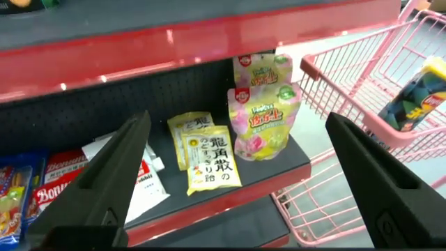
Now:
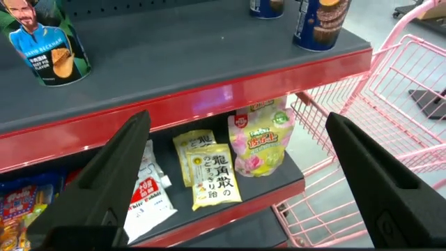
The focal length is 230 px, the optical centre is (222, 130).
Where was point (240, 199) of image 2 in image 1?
[239, 184]
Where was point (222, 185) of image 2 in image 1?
[220, 169]
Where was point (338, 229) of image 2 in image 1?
[343, 221]
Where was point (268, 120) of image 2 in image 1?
[272, 96]
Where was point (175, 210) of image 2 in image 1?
[168, 195]
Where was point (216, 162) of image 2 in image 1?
[214, 144]
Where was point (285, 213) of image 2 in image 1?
[287, 205]
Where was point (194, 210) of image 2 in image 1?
[188, 194]
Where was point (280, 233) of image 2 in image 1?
[281, 226]
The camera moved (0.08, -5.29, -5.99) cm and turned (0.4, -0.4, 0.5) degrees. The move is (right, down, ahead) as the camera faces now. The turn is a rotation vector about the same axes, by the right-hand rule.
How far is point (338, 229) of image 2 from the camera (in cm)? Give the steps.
Same point in image 1: (343, 221)
Lens distortion: small
With the camera's turn undone = (343, 221) rotated by (-0.4, 0.4, -0.5) degrees = (346, 222)
Shift in x = 346 - 338 = 8 px, too small to triangulate
Depth ≈ 106.5 cm
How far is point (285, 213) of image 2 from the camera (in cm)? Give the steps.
Same point in image 1: (287, 205)
Lens distortion: small
With the camera's turn undone = (287, 205) rotated by (-0.4, 0.4, -0.5) degrees = (290, 206)
Shift in y = 206 - 213 = -7 px, too small to triangulate
Depth ≈ 105.1 cm
